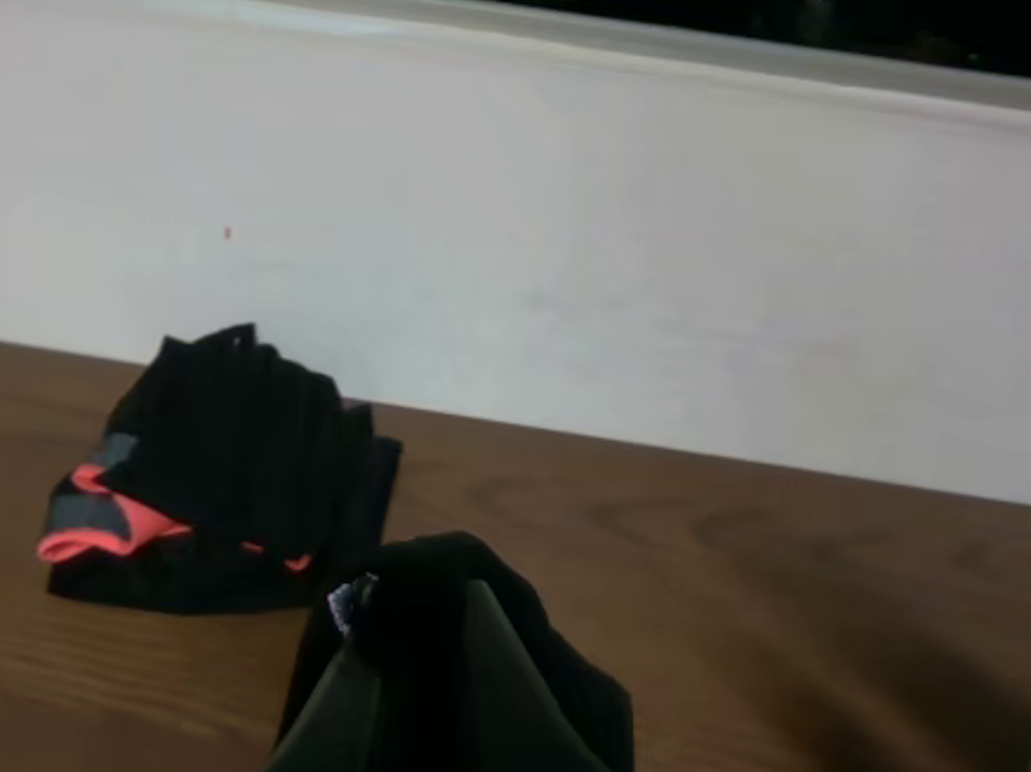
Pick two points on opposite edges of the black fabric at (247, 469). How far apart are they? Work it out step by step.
Physical size: about 20.6 cm
Endpoints: (194, 613), (288, 361)
Size in pixels = sqrt((288 - 194)^2 + (613 - 361)^2) = 269 px
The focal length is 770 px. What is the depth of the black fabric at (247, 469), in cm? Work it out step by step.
Distance = focal length * physical size / size in pixels = 770 * 20.6 / 269 = 59.0 cm
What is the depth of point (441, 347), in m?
0.726
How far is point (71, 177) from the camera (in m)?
0.669
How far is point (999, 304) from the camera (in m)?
0.632
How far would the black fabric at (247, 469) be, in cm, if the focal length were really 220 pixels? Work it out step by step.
Distance = focal length * physical size / size in pixels = 220 * 20.6 / 269 = 16.8 cm
